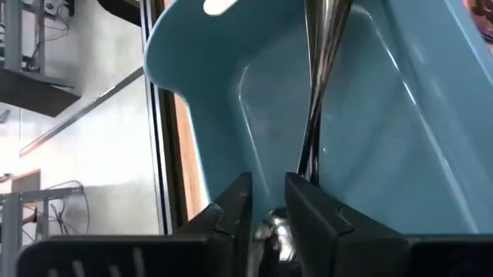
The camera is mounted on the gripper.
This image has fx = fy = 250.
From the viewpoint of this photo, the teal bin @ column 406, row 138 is 13.1 cm away.
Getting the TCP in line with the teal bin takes 7.3 cm to the right and 1.2 cm up.
